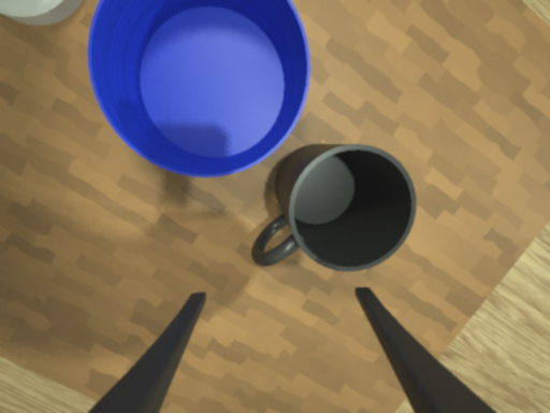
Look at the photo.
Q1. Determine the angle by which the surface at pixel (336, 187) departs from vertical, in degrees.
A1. 90°

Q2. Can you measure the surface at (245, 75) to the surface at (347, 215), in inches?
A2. 5.8in

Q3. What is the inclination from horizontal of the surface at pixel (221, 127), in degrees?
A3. 0°

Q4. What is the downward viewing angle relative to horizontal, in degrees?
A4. 78°

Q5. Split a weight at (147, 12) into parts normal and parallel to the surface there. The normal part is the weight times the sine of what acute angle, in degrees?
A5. 9°

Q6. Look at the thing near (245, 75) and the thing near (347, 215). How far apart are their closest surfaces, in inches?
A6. 0.6in

